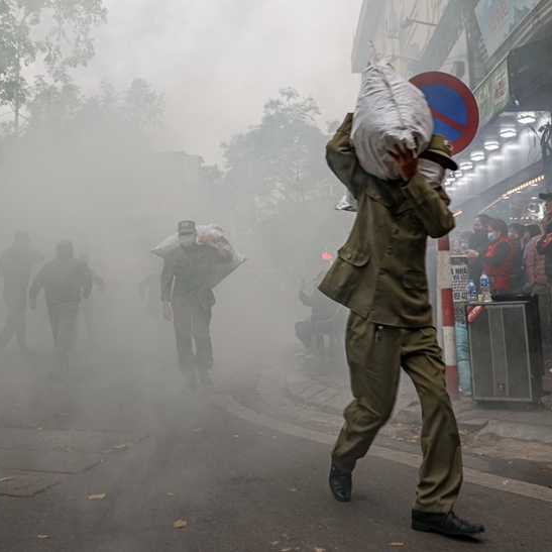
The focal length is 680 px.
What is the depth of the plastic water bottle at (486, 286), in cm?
605.1
